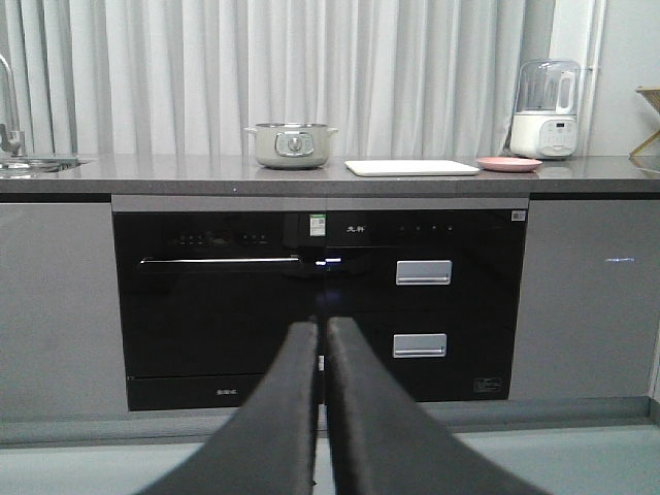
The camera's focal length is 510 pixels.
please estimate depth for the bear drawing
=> I can't answer that: there isn't a bear drawing in the photo.
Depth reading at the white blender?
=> 1.89 m
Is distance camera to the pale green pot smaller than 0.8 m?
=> no
